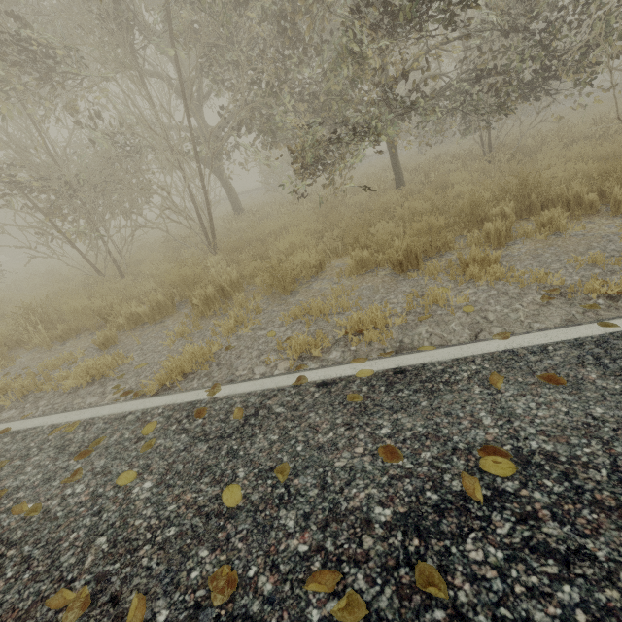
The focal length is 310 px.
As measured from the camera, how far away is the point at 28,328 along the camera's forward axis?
5.86m

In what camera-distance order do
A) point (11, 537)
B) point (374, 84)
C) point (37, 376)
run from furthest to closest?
point (374, 84)
point (37, 376)
point (11, 537)

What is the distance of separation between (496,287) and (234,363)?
2.99 m

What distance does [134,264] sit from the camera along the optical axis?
1027 centimetres

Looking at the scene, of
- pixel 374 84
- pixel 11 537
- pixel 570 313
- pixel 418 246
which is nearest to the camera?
pixel 11 537

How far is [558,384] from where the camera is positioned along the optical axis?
184 cm

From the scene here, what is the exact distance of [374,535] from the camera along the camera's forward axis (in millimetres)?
1373

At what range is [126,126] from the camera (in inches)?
300

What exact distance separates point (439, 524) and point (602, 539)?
56 centimetres

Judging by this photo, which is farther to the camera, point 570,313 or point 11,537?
point 570,313

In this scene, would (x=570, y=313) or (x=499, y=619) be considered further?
(x=570, y=313)

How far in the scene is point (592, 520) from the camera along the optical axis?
48.0 inches

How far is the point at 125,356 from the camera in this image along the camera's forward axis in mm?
4383

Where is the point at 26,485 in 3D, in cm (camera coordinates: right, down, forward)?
(-207, 127, 227)

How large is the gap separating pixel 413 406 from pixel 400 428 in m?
0.20

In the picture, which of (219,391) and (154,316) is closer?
(219,391)

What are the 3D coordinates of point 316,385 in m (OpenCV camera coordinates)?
(0.04, 0.59, 2.48)

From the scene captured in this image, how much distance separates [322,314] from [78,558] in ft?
9.27

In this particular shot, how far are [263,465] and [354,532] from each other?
0.68m

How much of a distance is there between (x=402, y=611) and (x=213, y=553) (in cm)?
88

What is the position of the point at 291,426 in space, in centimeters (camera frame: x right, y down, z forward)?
(-14, 79, 212)

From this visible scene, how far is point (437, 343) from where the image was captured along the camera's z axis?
2742 mm

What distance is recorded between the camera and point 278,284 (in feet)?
15.3
